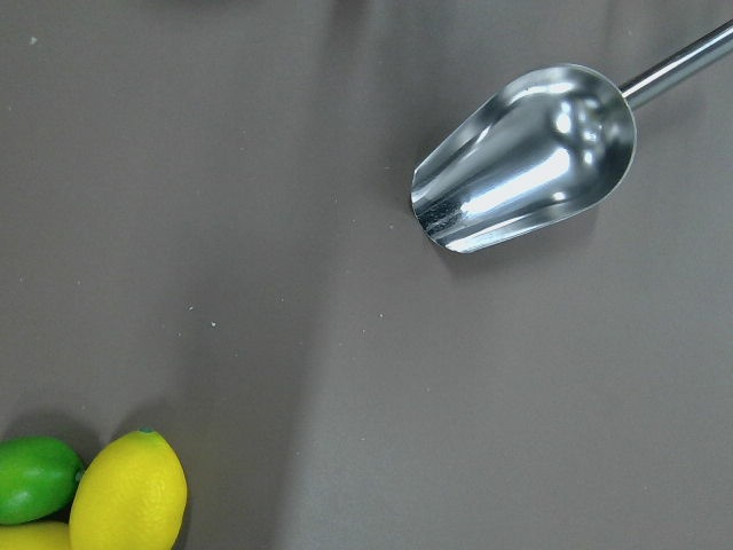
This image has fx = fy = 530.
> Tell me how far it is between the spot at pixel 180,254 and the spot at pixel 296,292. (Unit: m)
0.087
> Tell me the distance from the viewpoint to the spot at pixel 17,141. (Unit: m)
0.381
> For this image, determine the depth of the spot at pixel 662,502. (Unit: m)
0.365
